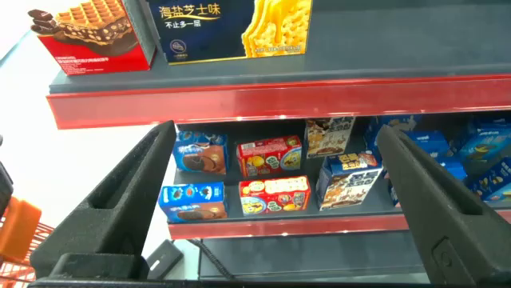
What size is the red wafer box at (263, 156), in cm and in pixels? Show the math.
Real size: about 14.4 cm
Endpoints: (239, 160), (301, 151)
Size in pixels = sqrt((301 - 239)^2 + (160 - 151)^2) = 63 px
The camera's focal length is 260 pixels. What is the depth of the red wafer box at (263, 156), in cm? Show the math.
Distance = focal length * real size / size in pixels = 260 * 14.4 / 63 = 59.4 cm
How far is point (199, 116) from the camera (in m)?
0.29
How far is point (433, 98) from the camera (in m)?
0.28
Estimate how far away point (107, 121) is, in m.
0.28
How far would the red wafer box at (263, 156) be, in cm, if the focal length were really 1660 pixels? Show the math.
Distance = focal length * real size / size in pixels = 1660 * 14.4 / 63 = 379.4 cm
